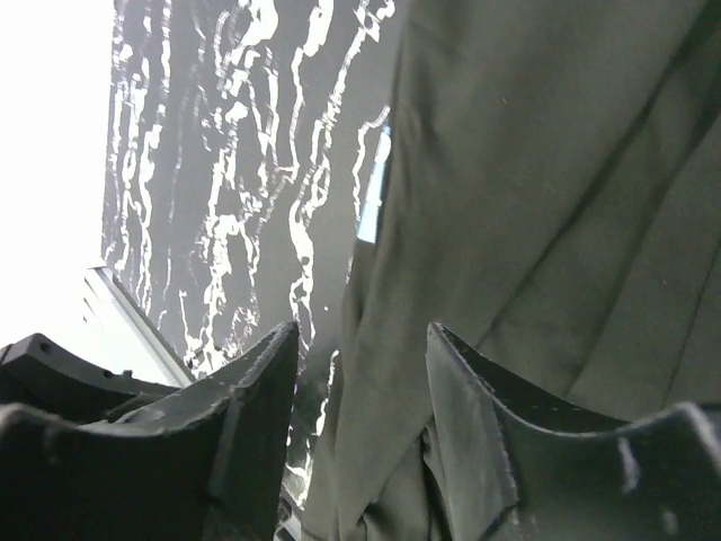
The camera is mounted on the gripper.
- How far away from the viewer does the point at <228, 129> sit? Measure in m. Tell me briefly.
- The camera sees the point at <228, 129> at a depth of 0.305 m.
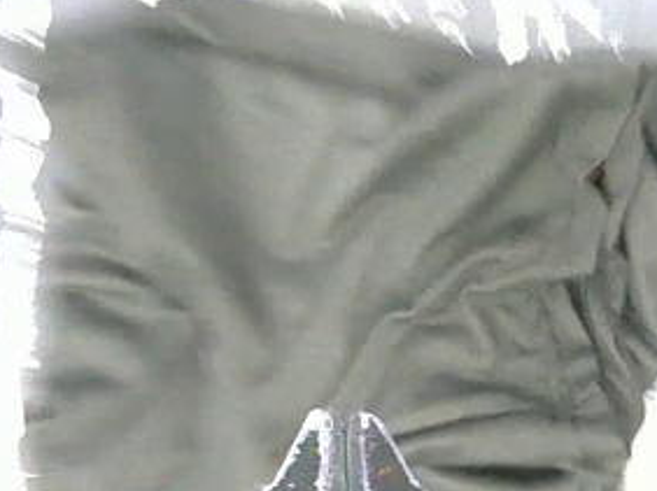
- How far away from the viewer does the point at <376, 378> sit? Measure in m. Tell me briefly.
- The camera sees the point at <376, 378> at a depth of 0.348 m.
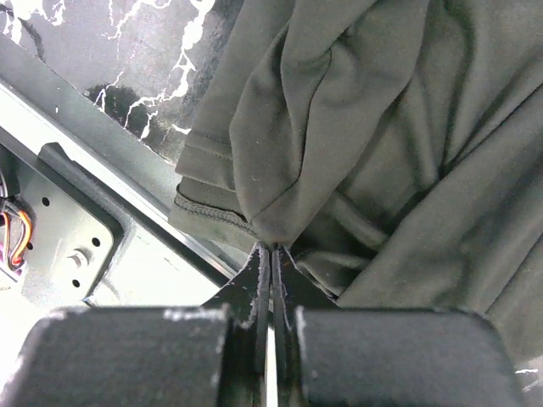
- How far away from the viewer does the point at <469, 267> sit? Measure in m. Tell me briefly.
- The camera sees the point at <469, 267> at a depth of 0.140 m.
